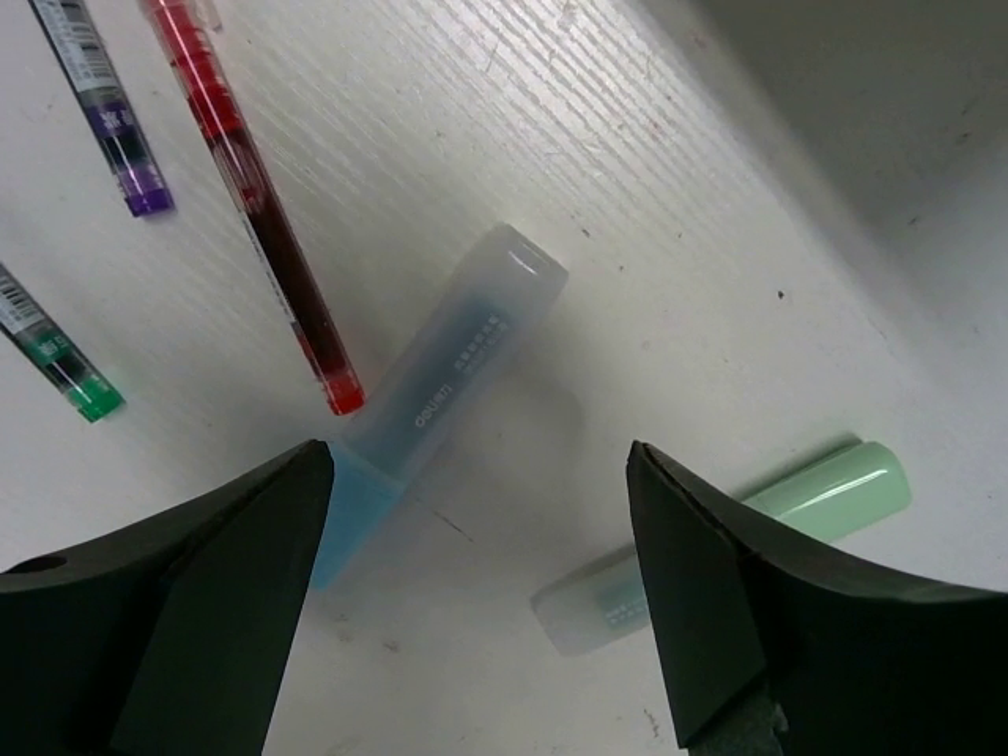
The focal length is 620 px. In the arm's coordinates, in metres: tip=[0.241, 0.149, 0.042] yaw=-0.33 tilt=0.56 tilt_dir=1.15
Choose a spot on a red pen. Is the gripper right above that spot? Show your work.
Red pen: pixel (177, 24)
Spot straight below the gripper: (476, 409)
Gap right in the image ≈ -0.067 m
Gap up in the image ≈ 0.097 m
Image right, in the arm's axes = (cos(yaw), sin(yaw)) = (cos(-0.33), sin(-0.33)) = (0.946, -0.324)
Image up, in the arm's axes = (-sin(yaw), cos(yaw)) = (0.324, 0.946)
Move = gap right · image right + gap up · image up = -0.067 · (0.946, -0.324) + 0.097 · (0.324, 0.946) = (-0.032, 0.113) m
New position = tip + move = (0.241, 0.149) + (-0.032, 0.113) = (0.209, 0.262) m
Distance to move = √((-0.032)² + 0.113²) = 0.117 m
Lined up (within 0.02 m)? 0.117 ≥ 0.02, so no
